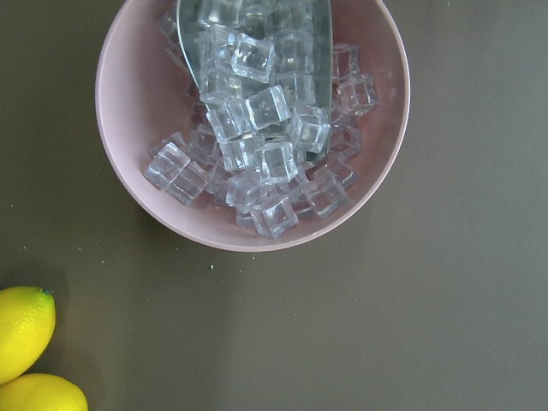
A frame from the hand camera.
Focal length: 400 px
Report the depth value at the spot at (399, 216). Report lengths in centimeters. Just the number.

34.2

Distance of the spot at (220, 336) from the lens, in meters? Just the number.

0.352

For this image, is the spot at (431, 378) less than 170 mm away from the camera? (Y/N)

N

